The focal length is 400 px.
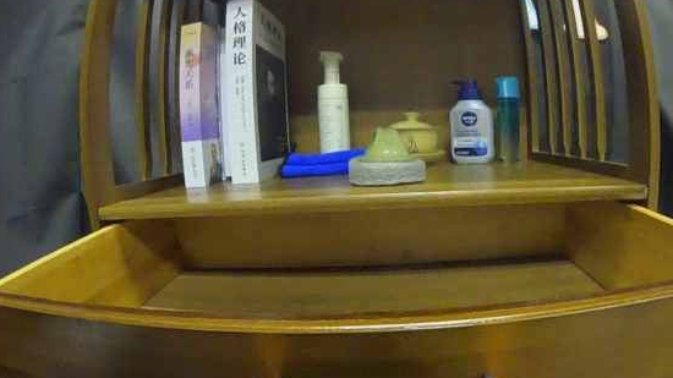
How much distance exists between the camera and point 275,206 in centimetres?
33.1

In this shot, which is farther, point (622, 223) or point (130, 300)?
point (130, 300)

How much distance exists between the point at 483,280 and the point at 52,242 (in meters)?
0.86

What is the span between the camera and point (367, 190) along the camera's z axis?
13.52 inches

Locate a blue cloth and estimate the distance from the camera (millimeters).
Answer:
[318,159], 508 millimeters

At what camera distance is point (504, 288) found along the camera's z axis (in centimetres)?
36.4

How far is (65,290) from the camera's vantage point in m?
0.26

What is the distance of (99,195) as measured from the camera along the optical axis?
0.37 metres

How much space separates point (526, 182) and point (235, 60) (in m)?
0.36

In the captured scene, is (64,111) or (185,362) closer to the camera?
(185,362)

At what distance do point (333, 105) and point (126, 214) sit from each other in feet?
1.07

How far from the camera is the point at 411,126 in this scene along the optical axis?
0.53 m

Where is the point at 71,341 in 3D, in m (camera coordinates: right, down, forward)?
(-0.126, 0.075, 0.142)

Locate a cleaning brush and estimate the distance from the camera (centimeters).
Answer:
[387,162], 36.3 centimeters

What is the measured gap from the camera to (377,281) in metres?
0.41

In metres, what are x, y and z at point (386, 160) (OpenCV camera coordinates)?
(0.044, -0.030, 0.363)

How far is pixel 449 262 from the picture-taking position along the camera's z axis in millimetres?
443

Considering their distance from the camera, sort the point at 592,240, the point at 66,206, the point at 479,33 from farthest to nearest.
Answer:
the point at 66,206
the point at 479,33
the point at 592,240

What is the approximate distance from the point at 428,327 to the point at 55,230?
2.958 feet
